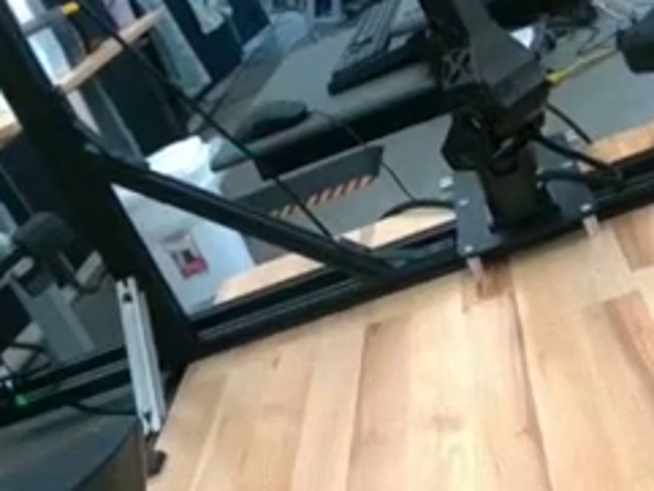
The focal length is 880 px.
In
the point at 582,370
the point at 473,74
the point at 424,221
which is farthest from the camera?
the point at 424,221

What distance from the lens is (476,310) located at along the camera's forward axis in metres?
0.737

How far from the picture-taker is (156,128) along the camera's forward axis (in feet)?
13.945

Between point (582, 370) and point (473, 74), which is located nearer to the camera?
point (582, 370)

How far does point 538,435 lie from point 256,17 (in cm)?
499.6

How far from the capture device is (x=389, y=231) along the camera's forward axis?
3.124 feet

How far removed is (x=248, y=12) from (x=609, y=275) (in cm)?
484.4

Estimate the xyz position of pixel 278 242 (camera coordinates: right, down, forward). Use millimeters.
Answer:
(-45, -2, 813)

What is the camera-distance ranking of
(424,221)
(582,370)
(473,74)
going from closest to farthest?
1. (582,370)
2. (473,74)
3. (424,221)

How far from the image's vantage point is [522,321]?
693mm

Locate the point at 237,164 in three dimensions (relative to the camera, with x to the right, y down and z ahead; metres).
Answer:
(-0.132, -0.118, 1.304)

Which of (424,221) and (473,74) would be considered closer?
(473,74)

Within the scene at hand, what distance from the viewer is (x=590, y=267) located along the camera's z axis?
718 millimetres

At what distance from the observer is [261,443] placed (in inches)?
27.56

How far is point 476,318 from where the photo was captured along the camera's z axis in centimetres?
72.3

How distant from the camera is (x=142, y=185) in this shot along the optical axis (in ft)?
2.648

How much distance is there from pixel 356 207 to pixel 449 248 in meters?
0.458

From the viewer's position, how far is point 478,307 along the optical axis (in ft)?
2.424

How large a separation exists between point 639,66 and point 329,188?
754 millimetres

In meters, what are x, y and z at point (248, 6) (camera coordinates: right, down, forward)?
(-0.466, -1.408, 5.284)

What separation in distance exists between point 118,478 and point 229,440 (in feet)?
2.131

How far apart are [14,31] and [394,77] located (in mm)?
620
